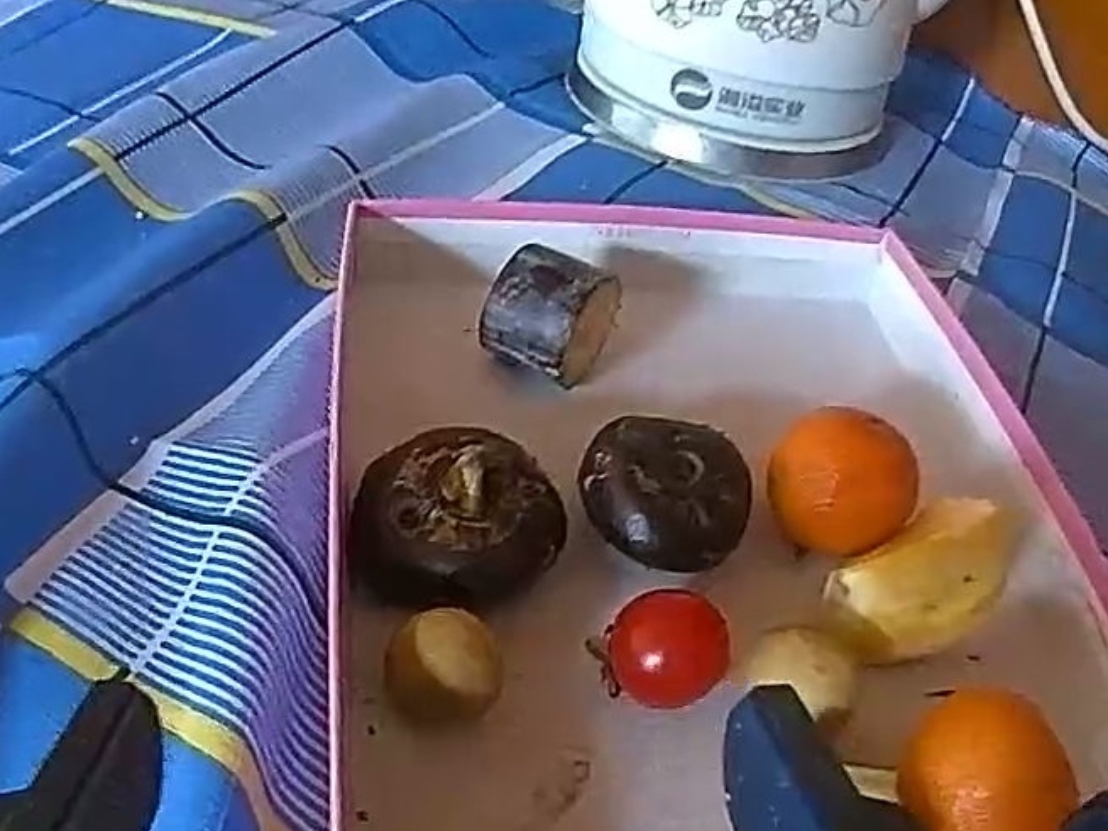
> width of the cherry tomato?
A) 14 millimeters B) 4 millimeters C) 27 millimeters D) 8 millimeters
C) 27 millimeters
> Determine the distance from the orange located at 836,474 to the cherry tomato located at 667,643.
A) 35 millimeters B) 65 millimeters
B) 65 millimeters
> Estimate the camera's range to the cherry tomato.
A) 44 millimeters B) 20 millimeters C) 208 millimeters D) 96 millimeters
C) 208 millimeters
